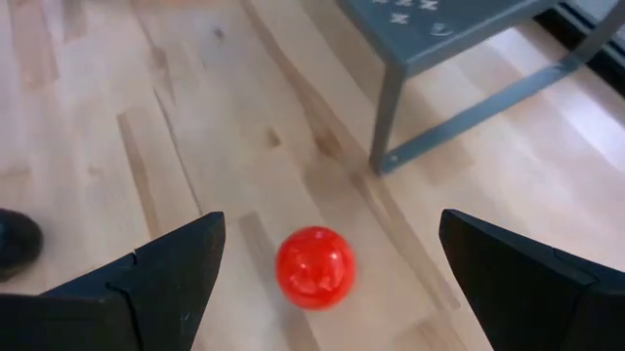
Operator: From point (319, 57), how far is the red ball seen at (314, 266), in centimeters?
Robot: Estimated: 20.7cm.
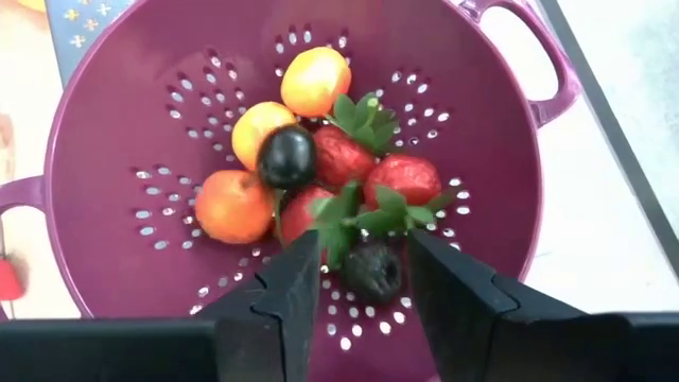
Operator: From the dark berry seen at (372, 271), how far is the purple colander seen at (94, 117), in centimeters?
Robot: Estimated: 10.7cm.
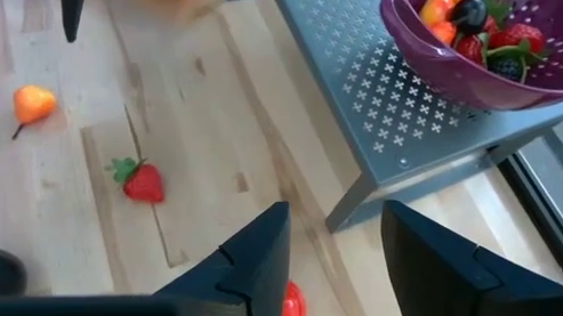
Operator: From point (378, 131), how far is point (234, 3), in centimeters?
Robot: Estimated: 29.8cm.
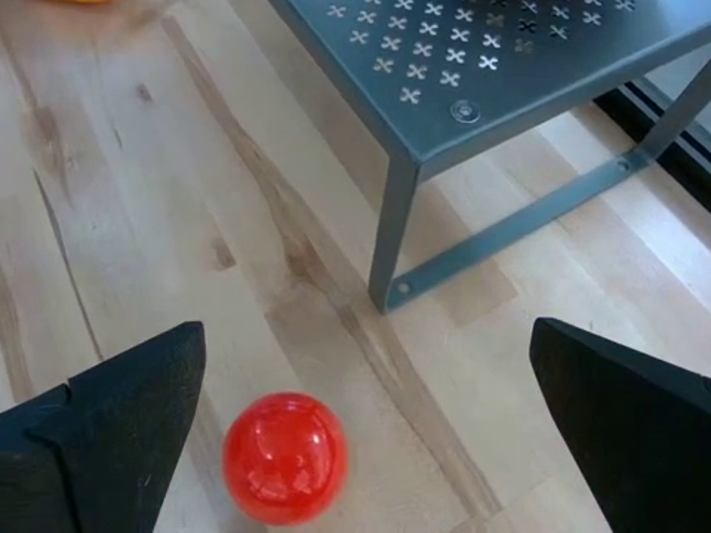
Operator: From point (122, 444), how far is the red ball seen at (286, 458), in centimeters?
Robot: Estimated: 13.3cm.
